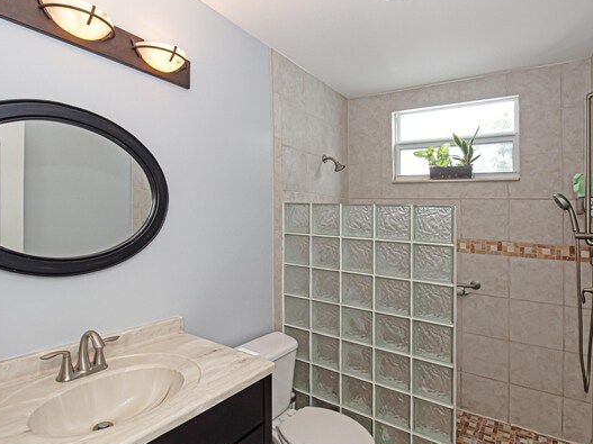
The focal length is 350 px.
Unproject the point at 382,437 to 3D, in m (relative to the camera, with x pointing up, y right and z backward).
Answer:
(-1.16, 0.46, -1.87)

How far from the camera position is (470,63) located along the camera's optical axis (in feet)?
7.52

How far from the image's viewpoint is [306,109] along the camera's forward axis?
2.45m

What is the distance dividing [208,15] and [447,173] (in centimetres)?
188

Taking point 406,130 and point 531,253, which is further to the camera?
point 406,130

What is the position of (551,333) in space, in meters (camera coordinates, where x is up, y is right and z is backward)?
(-0.72, 1.65, -2.26)

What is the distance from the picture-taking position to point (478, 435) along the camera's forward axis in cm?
227

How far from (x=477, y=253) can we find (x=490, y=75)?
4.10 ft

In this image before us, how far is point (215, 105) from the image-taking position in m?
1.75

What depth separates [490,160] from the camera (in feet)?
8.27

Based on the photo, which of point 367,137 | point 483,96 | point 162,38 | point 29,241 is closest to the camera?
point 29,241

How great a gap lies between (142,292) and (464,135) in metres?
2.42

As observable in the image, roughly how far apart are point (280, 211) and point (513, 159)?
1.66 m

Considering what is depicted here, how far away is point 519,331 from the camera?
7.72 feet

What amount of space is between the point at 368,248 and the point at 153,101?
1.25 m

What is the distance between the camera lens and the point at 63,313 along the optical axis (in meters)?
1.18

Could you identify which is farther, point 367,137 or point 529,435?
point 367,137

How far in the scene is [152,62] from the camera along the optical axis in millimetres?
1401

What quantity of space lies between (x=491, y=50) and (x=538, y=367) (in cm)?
204

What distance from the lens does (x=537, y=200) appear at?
2.30m

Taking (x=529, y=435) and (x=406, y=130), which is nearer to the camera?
(x=529, y=435)

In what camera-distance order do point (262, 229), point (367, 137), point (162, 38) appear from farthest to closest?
point (367, 137)
point (262, 229)
point (162, 38)

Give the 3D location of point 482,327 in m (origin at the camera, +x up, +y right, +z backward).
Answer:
(-0.75, 1.31, -2.47)
